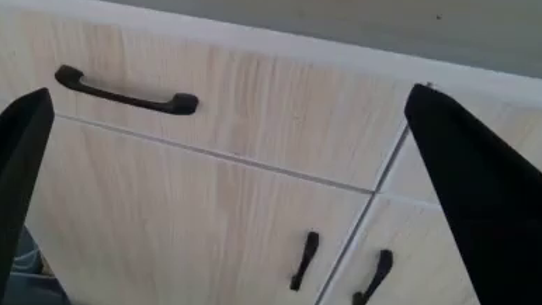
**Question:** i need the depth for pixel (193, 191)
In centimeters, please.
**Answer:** about 49.6 cm

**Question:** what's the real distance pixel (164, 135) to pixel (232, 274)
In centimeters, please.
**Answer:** about 30.1 cm

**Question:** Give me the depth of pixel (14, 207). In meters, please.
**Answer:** about 0.090 m

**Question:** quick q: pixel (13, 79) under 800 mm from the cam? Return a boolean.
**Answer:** true

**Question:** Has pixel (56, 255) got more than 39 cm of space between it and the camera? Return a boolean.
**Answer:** true

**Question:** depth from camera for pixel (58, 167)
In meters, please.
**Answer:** about 0.539 m

